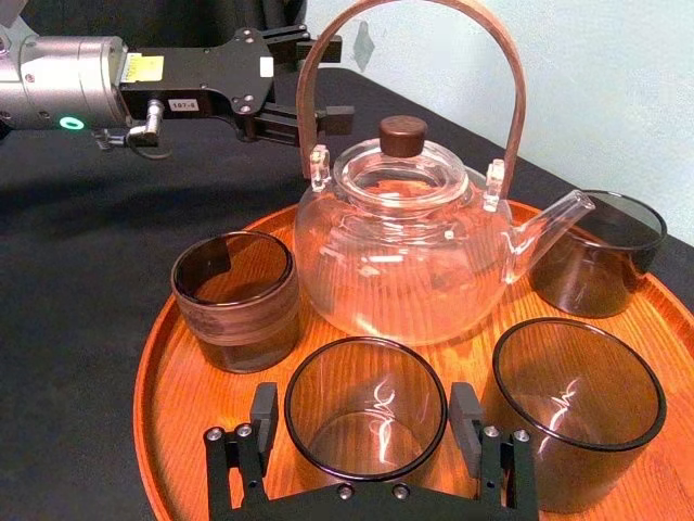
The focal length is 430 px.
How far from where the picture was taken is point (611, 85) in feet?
1.224

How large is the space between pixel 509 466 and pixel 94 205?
443 mm

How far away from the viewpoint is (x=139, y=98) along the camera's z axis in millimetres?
275

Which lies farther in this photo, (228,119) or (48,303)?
(48,303)

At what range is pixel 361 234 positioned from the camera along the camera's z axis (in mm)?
238

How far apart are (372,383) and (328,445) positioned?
0.034 m

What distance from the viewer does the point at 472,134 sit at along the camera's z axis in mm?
540

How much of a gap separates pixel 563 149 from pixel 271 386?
404 mm

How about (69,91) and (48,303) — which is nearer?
(69,91)

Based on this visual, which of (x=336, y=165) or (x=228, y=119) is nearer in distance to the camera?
(x=336, y=165)

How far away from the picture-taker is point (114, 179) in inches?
18.67

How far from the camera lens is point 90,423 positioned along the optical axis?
0.239 meters

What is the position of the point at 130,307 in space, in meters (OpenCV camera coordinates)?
(-0.161, 0.030, 0.312)

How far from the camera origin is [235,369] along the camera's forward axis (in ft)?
0.833

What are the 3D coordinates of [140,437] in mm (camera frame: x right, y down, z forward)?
(-104, 85, 211)

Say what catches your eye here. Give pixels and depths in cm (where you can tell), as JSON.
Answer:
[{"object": "glass", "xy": [367, 433]}, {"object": "round wooden tray", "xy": [164, 414], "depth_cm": 23.6}]

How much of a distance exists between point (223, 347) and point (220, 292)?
57mm

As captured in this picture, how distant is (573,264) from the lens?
0.266m
